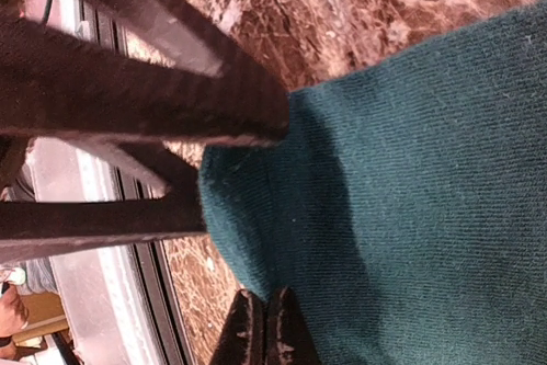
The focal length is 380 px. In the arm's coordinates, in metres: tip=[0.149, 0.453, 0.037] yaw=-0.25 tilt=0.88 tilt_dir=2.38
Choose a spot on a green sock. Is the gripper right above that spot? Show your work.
Green sock: pixel (436, 203)
Where the gripper would land: (312, 286)
Error right in the picture ≈ 0.027 m
Error up in the picture ≈ 0.025 m
Picture right, in the arm's axes = (cos(yaw), sin(yaw)) = (cos(-0.25), sin(-0.25)) = (0.969, -0.247)
Picture up, in the arm's axes = (-sin(yaw), cos(yaw)) = (0.247, 0.969)
Move = error right · picture right + error up · picture up = 0.027 · (0.969, -0.247) + 0.025 · (0.247, 0.969) = (0.032, 0.018) m
New position = tip + move = (0.149, 0.453) + (0.032, 0.018) = (0.181, 0.471) m
Length of the move = √(0.032² + 0.018²) = 0.037 m
Lined up (within 0.02 m)? 0.037 ≥ 0.02, so no
